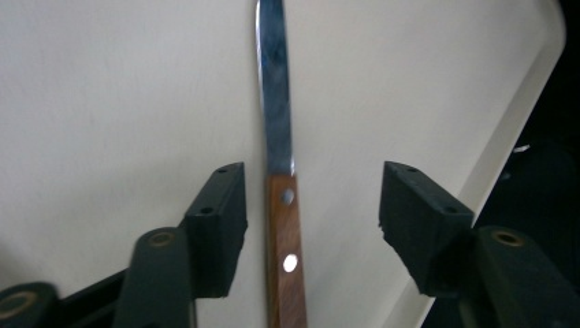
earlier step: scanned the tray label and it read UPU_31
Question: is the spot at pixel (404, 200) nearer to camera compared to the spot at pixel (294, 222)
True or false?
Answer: true

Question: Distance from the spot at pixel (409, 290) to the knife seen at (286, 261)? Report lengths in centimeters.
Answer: 8.7 centimetres

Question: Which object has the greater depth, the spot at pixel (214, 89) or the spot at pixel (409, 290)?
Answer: the spot at pixel (409, 290)

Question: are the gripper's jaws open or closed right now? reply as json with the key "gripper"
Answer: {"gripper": "open"}

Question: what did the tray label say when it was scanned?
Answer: UPU_31

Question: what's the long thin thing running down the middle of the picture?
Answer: it's a knife.

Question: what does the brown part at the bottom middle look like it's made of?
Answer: it looks like it's made of wood.

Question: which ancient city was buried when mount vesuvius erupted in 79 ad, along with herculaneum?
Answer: pompeii

